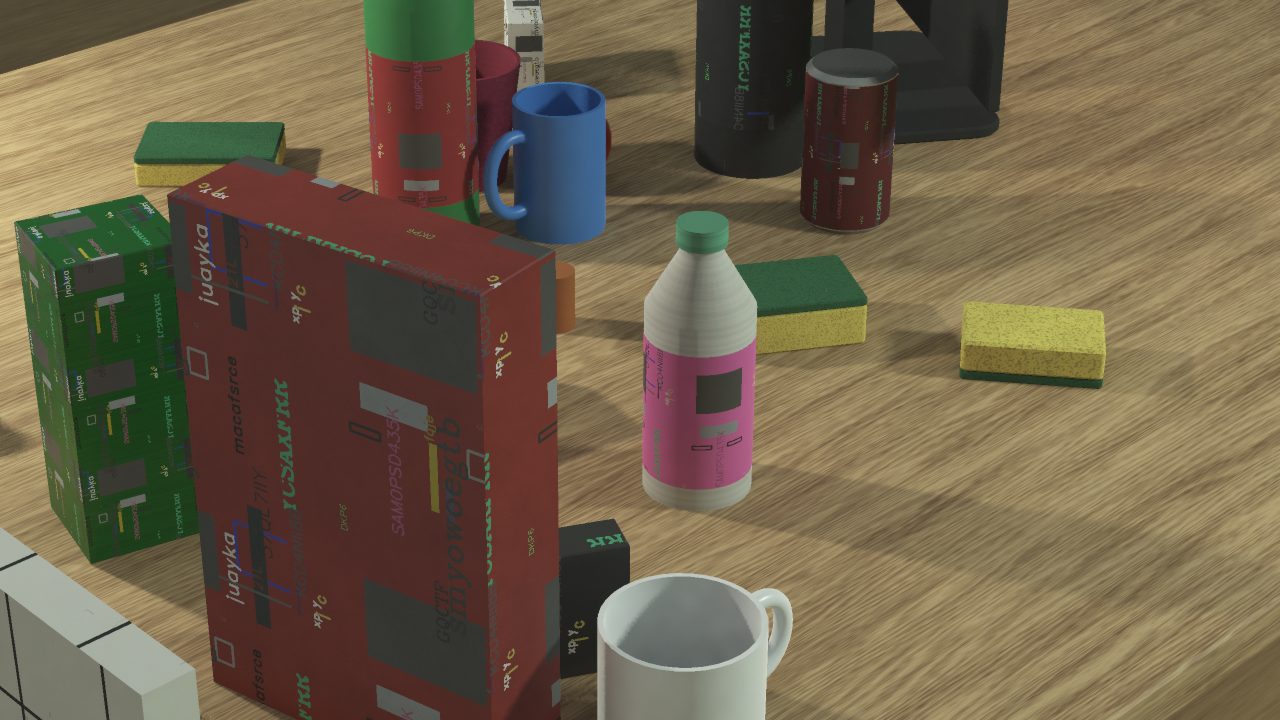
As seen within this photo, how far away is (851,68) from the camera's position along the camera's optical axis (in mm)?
1716

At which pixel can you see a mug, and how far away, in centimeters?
(553, 164), 171.0 centimeters

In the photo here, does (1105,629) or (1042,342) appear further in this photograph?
(1042,342)

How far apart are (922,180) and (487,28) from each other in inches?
18.60

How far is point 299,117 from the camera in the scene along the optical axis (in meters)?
1.942

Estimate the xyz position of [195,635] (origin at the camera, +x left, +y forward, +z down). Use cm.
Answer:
(24.2, 131.1, 15.0)

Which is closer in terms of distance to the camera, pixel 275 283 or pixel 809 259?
pixel 275 283

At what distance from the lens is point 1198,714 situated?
8.070ft

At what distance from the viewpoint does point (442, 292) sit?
1.059m

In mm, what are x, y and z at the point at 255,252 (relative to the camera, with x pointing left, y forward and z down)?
(178, 1119, -50)

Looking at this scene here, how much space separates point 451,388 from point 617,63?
1.007 metres

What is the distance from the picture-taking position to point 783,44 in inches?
70.71

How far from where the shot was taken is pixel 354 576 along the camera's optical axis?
3.845 ft

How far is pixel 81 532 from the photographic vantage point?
1.372 metres

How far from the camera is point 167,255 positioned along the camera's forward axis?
1.312 m

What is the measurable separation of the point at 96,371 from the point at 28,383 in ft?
0.836

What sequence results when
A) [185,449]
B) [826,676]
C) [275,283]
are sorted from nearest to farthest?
[275,283], [826,676], [185,449]

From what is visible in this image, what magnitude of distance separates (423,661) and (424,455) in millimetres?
119
